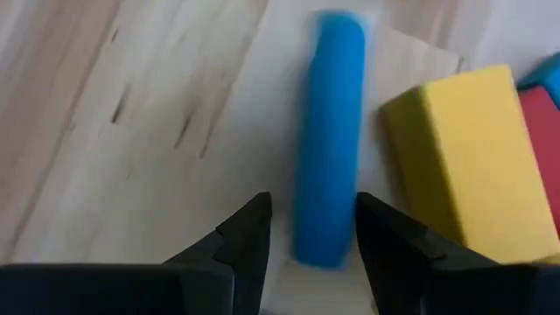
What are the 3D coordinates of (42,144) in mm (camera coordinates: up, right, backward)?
(6, -92, -107)

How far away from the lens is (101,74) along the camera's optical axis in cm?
10.9

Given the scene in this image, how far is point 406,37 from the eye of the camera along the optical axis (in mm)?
115

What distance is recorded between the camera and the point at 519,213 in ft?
0.276

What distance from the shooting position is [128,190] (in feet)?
0.355

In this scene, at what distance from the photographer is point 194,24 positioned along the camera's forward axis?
11.1cm

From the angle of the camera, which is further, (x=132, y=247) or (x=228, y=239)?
(x=132, y=247)

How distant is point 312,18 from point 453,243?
0.308 ft

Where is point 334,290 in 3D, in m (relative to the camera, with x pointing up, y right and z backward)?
(-0.051, 0.020, -0.111)

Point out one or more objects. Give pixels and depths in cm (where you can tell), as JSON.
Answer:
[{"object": "blue block", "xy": [328, 149]}, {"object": "yellow block", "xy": [455, 166], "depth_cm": 8.4}]

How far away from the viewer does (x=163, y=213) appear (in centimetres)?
10.8

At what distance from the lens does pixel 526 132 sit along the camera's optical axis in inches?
3.38

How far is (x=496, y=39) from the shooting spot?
11.6 centimetres

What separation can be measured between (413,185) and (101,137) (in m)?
0.119

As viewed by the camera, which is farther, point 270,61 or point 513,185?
point 270,61

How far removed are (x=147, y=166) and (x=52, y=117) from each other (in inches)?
1.60

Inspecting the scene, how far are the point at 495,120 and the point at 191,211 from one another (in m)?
0.107

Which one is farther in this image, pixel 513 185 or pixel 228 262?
pixel 513 185
